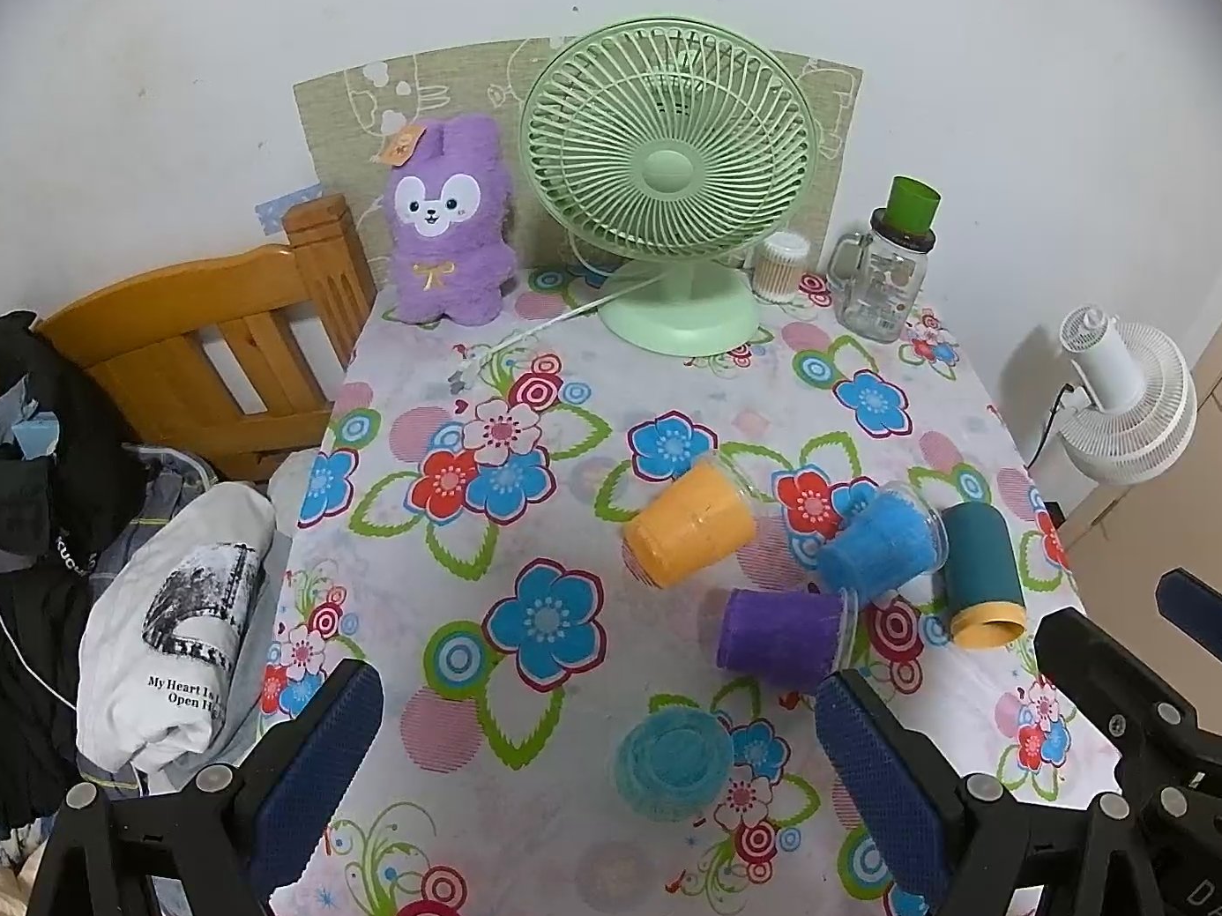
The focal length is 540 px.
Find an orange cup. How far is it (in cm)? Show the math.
Pixel: (700, 519)
Endpoints: (663, 492), (720, 559)
Apparent size = sqrt((720 - 663)**2 + (559 - 492)**2) = 88 px
True size ~ 6.0 cm
Depth = focal length * true size / apparent size = 540 * 6.0 / 88 = 36.8 cm
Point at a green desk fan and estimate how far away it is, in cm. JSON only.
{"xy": [666, 137], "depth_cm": 30.0}
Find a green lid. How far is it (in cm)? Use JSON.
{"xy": [910, 212], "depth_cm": 41.5}
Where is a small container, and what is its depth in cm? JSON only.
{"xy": [896, 539], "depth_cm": 33.7}
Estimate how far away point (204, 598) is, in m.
0.48
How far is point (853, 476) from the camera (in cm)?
44.1
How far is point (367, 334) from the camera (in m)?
0.56
